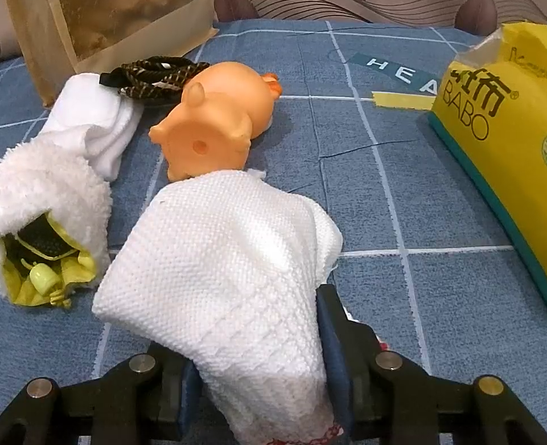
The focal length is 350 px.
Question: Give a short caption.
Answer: Gripper holding white fuzzy fabric

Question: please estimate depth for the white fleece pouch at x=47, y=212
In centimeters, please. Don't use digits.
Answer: Eleven centimetres

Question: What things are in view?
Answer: A white fuzzy cloth item held by dark gripper fingers, an orange toy, other white fabric items, a yellow box and a brown object on a blue surface.

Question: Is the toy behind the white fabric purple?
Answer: No, the toy is orange.

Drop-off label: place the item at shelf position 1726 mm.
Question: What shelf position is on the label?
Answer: The label gives shelf position 1726 mm.

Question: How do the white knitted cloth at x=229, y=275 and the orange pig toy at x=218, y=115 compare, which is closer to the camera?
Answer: The white knitted cloth

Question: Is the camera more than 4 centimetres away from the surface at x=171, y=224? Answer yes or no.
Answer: Yes

